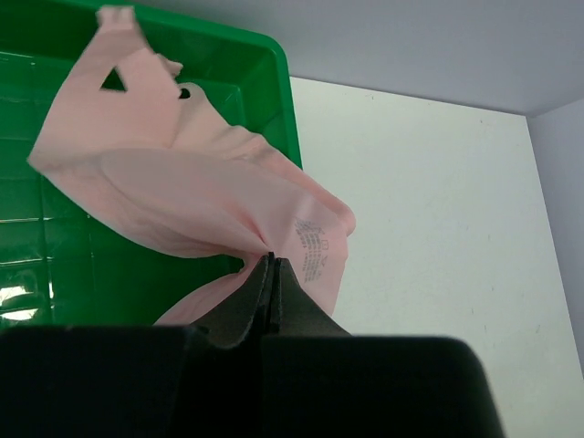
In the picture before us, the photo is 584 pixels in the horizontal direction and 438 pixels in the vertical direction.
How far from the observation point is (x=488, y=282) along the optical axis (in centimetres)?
50.8

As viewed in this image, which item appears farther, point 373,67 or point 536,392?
point 536,392

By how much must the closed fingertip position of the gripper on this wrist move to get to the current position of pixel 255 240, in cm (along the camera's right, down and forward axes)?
(-1.1, -0.9, 1.7)

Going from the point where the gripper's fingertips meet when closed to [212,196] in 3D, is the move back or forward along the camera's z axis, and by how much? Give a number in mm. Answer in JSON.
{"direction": "forward", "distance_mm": 34}

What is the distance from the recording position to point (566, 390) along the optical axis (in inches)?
22.93

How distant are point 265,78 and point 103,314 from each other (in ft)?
0.718

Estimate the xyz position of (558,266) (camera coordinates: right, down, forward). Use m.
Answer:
(0.512, 0.087, 0.674)

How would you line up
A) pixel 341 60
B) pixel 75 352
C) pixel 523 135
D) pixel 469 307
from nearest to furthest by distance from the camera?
1. pixel 75 352
2. pixel 341 60
3. pixel 469 307
4. pixel 523 135

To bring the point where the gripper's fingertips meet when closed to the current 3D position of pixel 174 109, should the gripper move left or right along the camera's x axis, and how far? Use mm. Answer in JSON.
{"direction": "left", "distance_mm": 74}

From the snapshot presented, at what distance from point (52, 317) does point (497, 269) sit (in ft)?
1.805

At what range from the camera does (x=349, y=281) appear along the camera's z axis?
1.216ft

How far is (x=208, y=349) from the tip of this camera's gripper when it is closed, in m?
0.109

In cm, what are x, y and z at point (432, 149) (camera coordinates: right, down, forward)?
(19.4, -9.8, 48.5)

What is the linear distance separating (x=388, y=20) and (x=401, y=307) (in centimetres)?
29.4

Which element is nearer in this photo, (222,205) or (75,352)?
(75,352)

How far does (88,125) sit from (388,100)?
0.354 m

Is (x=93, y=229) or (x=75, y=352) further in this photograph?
(x=93, y=229)

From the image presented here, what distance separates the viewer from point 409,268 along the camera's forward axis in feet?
1.388

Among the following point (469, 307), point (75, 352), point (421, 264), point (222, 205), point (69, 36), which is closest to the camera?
point (75, 352)

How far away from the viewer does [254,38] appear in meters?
0.274

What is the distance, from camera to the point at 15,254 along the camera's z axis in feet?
0.736

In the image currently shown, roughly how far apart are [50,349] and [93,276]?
0.243 meters

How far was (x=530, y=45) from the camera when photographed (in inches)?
15.40

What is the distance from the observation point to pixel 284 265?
0.131 m

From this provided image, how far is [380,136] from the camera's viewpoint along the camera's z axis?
431 millimetres

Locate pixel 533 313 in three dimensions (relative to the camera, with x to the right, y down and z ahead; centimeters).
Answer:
(38.7, 14.7, 56.3)

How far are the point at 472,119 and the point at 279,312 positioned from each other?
1.882 feet
